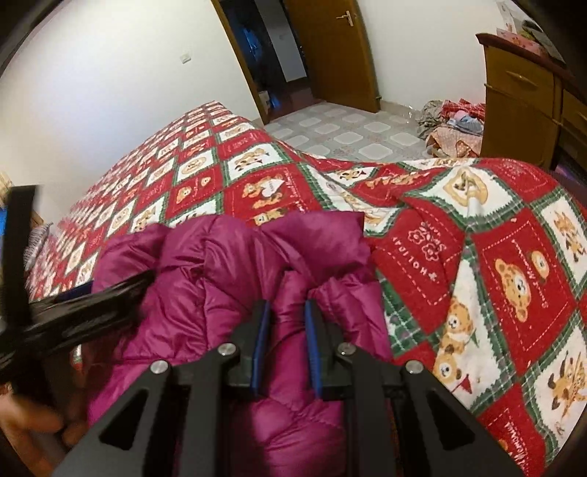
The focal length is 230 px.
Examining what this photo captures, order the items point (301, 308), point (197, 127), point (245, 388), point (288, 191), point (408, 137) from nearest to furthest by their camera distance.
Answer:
1. point (245, 388)
2. point (301, 308)
3. point (288, 191)
4. point (197, 127)
5. point (408, 137)

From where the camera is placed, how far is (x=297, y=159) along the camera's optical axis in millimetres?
277

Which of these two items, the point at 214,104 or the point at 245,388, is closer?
the point at 245,388

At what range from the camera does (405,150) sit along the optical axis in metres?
1.169

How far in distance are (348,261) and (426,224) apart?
0.062m

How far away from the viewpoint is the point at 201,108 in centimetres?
89.3

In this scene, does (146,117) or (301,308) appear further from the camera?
(146,117)

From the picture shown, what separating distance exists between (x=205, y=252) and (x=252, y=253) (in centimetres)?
3.4

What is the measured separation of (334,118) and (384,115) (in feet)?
1.508

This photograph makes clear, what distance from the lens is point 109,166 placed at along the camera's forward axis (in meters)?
1.572

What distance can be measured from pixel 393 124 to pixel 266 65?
247.4 cm

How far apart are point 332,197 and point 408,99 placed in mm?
1821

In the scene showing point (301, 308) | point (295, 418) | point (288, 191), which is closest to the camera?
point (295, 418)

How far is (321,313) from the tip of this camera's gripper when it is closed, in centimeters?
3.0

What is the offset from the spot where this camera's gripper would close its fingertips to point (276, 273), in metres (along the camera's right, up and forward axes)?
(-0.007, 0.023, 0.006)

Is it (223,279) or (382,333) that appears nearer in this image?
(382,333)

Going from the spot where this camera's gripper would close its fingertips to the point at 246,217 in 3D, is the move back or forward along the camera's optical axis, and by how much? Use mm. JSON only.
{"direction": "forward", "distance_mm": 94}

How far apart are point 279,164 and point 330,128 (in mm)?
1658

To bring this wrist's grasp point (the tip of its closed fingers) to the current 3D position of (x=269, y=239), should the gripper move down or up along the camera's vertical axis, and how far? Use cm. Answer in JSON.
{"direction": "up", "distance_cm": 4.5}

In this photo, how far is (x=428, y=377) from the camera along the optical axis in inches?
2.30

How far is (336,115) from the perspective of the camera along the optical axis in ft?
5.855

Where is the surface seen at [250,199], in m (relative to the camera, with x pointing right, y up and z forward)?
(-0.041, 0.057, 0.242)

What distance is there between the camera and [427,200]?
143 mm

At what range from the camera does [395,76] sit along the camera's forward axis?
3.988 ft

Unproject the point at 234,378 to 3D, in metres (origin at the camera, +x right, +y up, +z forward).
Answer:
(-0.018, -0.043, 0.067)

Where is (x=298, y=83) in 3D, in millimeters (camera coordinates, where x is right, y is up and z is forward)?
(183, 2777, 2961)

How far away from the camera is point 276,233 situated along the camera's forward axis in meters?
0.151
